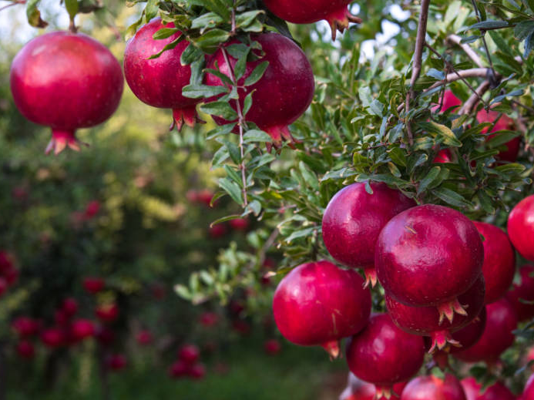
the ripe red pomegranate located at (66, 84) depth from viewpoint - 0.771 m
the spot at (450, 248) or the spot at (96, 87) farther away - the spot at (96, 87)
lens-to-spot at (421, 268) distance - 0.671 m
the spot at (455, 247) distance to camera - 0.673 m
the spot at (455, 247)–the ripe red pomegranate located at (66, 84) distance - 0.349 m
